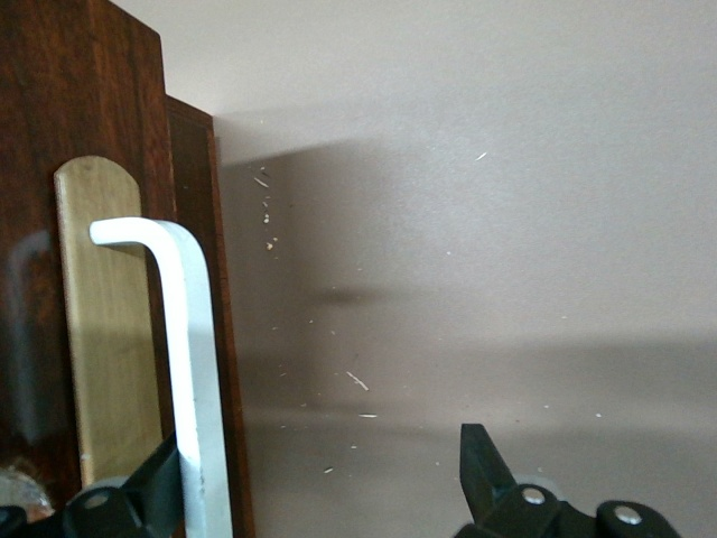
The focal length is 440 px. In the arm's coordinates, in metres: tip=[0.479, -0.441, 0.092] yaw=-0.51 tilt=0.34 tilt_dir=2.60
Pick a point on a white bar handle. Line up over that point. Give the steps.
White bar handle: at (175, 249)
Where the gripper would land: (401, 365)
Gap right in the picture ≈ -0.029 m
Gap up in the picture ≈ 0.072 m
Picture right, in the arm's axes = (cos(yaw), sin(yaw)) = (cos(-0.51), sin(-0.51)) = (0.873, -0.488)
Picture up, in the arm's axes = (-sin(yaw), cos(yaw)) = (0.488, 0.873)
Move = gap right × picture right + gap up × picture up = -0.029 × (0.873, -0.488) + 0.072 × (0.488, 0.873) = (0.010, 0.077) m
New position = tip + move = (0.479, -0.441) + (0.010, 0.077) = (0.489, -0.364) m
Distance to move = √(0.010² + 0.077²) = 0.078 m
Lined up before the move (within 0.02 m)? 0.078 ≥ 0.02, so no
